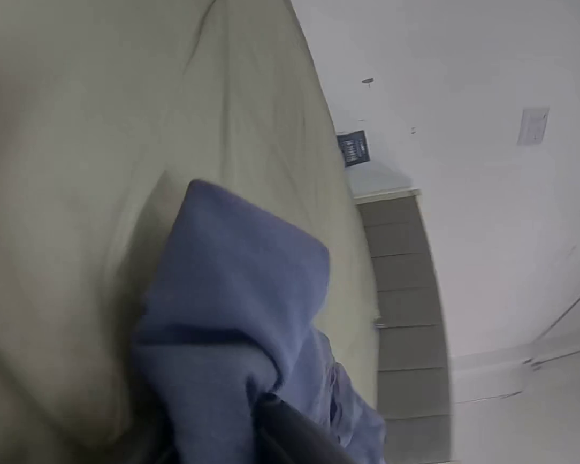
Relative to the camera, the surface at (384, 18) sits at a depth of 33 in.
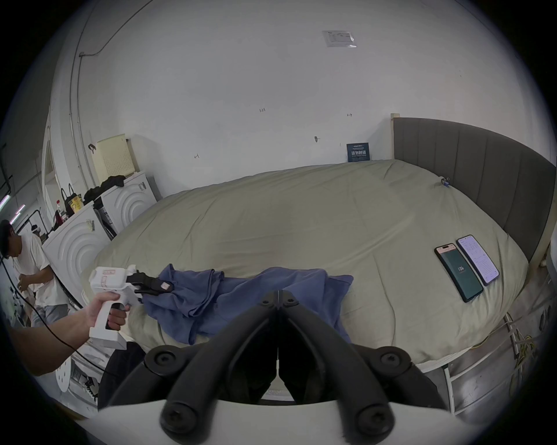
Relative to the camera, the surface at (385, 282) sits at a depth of 11 in.
